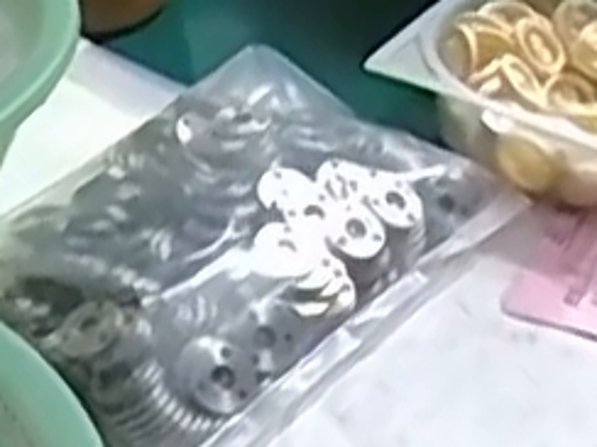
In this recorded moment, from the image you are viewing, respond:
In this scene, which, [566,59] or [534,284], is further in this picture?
[566,59]

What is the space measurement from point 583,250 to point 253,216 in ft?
0.324

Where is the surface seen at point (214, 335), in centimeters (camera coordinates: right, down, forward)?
(-2.1, 2.8, 35.9)

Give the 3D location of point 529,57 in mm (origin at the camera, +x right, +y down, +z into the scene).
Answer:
(72, -52, 456)

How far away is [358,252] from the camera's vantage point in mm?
387

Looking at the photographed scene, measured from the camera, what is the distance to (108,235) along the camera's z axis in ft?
1.272

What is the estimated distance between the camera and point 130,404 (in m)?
0.346

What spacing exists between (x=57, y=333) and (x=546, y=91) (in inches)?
7.03

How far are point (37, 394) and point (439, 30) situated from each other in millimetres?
210

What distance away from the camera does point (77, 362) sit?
1.152 feet

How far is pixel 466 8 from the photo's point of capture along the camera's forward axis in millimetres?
456

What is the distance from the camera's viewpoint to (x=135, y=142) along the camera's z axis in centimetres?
42.6

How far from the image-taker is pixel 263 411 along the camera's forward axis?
35.8cm

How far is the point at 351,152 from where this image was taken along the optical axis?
41.7cm

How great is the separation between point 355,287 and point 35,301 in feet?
0.275

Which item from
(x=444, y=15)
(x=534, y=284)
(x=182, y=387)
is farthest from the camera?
(x=444, y=15)

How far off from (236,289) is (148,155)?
6.5 cm

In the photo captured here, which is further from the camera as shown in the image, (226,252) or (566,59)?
(566,59)

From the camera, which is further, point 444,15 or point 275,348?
point 444,15

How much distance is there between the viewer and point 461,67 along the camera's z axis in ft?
1.439

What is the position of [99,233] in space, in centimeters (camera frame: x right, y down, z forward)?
(-5.3, 0.3, 38.9)

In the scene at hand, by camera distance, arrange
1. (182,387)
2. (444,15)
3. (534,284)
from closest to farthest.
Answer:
(182,387) < (534,284) < (444,15)

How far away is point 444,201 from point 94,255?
0.100m
